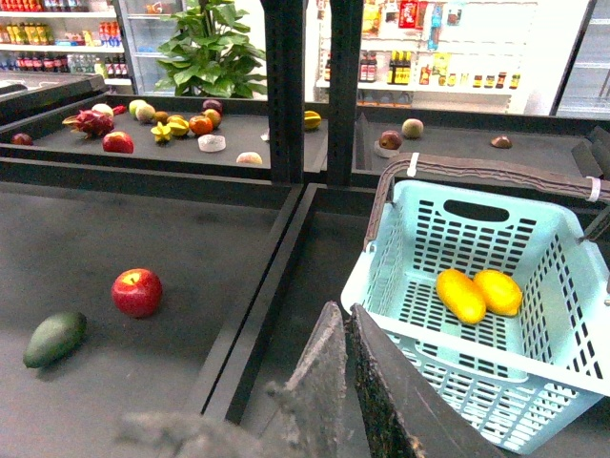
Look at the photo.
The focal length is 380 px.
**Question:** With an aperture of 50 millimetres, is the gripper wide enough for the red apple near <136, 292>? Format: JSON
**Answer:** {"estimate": false}

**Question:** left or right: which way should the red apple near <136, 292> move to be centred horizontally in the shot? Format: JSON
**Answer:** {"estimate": "right"}

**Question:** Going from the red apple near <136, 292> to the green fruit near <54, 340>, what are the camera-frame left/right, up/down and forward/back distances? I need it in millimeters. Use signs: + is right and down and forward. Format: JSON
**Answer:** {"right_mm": -97, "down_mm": 62, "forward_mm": -61}

